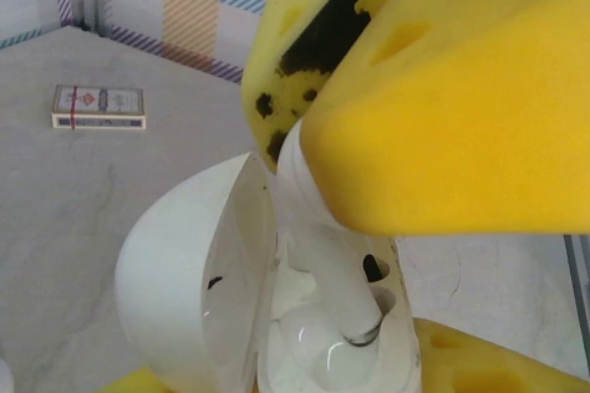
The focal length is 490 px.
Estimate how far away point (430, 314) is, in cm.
40.7
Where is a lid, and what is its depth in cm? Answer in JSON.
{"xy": [197, 254], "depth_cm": 5.3}
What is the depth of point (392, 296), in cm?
6.7
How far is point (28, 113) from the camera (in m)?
0.504
